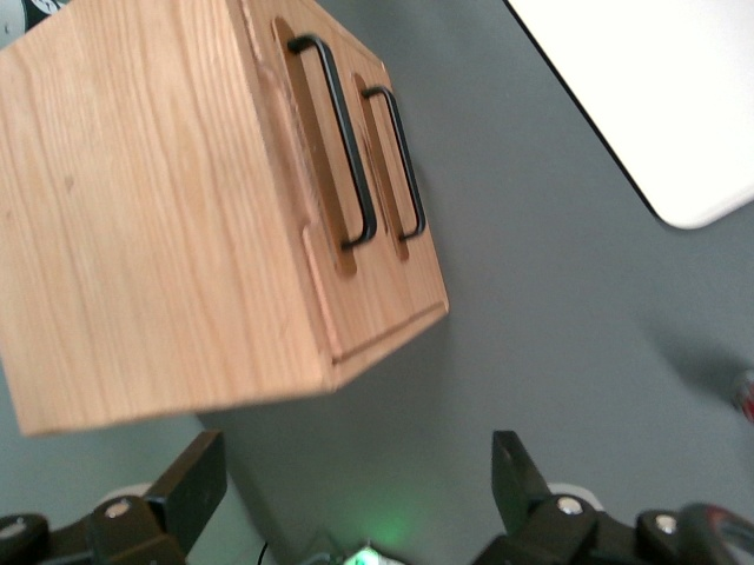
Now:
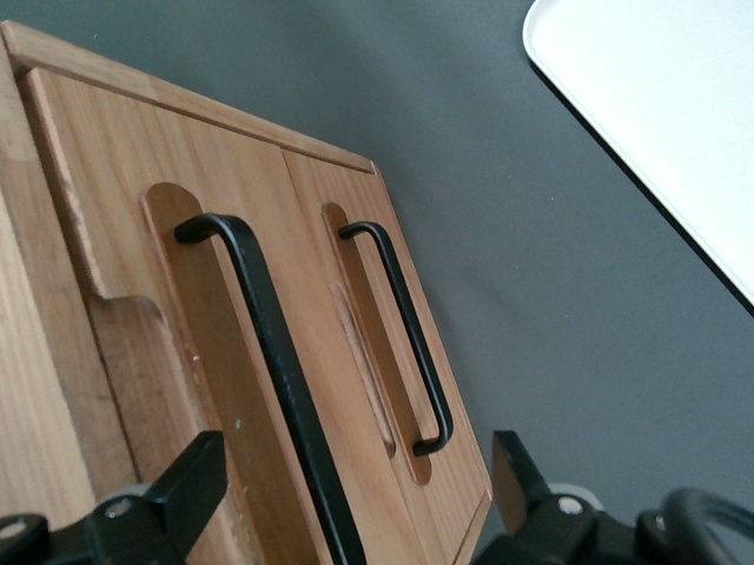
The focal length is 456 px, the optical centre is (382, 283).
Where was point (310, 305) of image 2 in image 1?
hidden
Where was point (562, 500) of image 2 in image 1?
on the gripper
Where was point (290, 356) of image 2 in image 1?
[345, 112]
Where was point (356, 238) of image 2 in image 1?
[371, 101]
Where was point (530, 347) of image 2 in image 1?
[483, 204]
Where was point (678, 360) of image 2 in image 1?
[579, 211]
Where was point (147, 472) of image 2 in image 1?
[277, 149]
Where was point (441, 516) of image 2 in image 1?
[412, 286]
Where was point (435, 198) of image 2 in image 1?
[426, 93]
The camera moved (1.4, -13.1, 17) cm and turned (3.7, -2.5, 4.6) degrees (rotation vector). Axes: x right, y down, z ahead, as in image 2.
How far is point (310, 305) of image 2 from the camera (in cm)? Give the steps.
In image 1: hidden, so can't triangulate
Depth ~ 26.1 cm
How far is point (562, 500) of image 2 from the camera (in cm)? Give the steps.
In image 1: it moves with the camera, so can't triangulate
Depth ~ 9.7 cm
